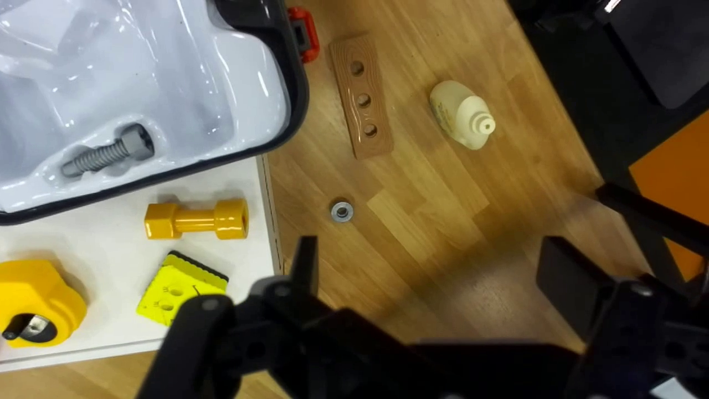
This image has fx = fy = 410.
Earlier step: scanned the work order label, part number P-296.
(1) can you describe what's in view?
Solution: A black gripper is over a wood-look surface with a holed brown strip, a small cream bottle and a small grey ring, next to a white-lined bin holding a grey bolt and a white board with yellow items on it.
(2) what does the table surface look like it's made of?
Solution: Wood or wood laminate
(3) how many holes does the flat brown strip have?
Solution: Three holes
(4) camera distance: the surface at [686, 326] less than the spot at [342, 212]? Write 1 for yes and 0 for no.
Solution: 1
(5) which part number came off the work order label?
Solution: The part number was P-296.
